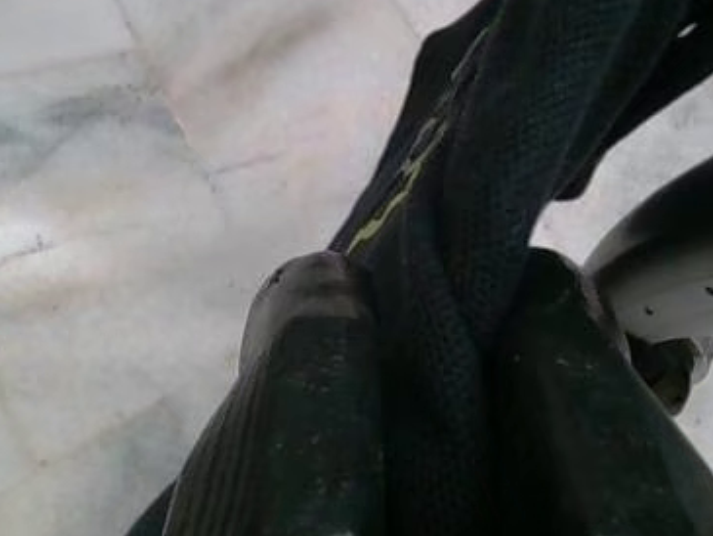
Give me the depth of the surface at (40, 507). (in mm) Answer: 701
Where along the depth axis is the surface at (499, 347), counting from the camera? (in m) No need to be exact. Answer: 0.07
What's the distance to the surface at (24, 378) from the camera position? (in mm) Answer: 745
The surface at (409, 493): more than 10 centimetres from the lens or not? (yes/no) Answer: No.
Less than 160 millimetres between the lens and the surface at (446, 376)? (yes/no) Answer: Yes.
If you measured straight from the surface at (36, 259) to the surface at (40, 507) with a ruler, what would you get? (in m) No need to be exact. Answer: 0.24
